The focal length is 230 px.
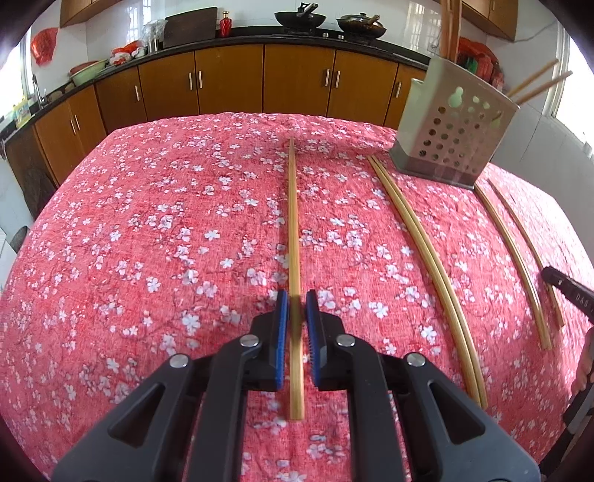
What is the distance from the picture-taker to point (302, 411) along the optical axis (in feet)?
0.300

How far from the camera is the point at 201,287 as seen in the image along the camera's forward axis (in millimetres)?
132

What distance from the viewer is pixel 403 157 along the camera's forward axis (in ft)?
0.759

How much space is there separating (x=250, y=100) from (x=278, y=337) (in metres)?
1.373

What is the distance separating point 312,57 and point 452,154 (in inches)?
45.26

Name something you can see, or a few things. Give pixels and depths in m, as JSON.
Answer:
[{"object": "grey perforated utensil holder", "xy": [455, 134], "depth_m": 0.187}, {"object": "long bamboo chopstick", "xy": [293, 219], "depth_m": 0.171}, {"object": "red floral tablecloth", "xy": [149, 230], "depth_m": 0.156}]

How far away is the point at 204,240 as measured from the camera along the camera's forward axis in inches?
6.10

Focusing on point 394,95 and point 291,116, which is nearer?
point 291,116

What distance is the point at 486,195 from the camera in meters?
0.245

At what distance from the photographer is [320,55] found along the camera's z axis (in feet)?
3.008

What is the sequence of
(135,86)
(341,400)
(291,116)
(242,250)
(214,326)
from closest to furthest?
(341,400), (214,326), (242,250), (291,116), (135,86)

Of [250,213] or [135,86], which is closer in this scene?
[250,213]

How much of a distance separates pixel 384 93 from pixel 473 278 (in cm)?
137.7

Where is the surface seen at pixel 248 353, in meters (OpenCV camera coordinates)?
(-0.016, 0.037, 0.068)

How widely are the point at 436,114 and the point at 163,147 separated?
320 mm

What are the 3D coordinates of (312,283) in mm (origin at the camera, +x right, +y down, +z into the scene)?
(10, 26, 142)

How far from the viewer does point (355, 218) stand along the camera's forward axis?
0.182 meters

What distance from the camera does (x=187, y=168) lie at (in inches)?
8.25
